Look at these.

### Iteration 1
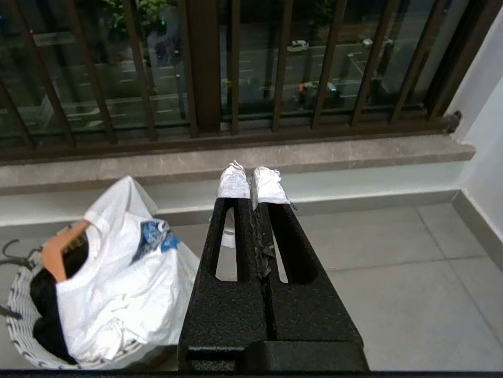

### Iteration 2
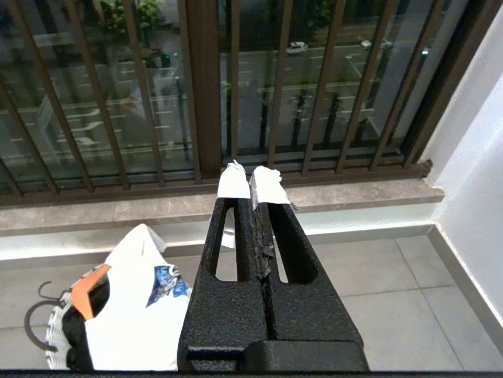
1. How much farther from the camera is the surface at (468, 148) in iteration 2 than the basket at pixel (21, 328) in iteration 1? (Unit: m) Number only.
0.496
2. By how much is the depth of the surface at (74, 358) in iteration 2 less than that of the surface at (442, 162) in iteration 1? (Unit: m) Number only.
0.360
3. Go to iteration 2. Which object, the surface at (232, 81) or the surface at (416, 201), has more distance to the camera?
surface at (416, 201)
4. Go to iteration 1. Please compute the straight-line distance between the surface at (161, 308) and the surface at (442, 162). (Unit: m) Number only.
1.065
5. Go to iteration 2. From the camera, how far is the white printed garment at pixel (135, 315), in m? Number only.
0.890
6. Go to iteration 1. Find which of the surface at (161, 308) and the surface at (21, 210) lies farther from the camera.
surface at (21, 210)
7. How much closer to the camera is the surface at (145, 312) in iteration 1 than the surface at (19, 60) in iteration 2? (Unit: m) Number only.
0.178
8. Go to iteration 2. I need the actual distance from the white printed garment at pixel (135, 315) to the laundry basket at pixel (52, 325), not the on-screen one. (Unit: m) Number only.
0.238
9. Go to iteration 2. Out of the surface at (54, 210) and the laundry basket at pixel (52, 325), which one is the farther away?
surface at (54, 210)
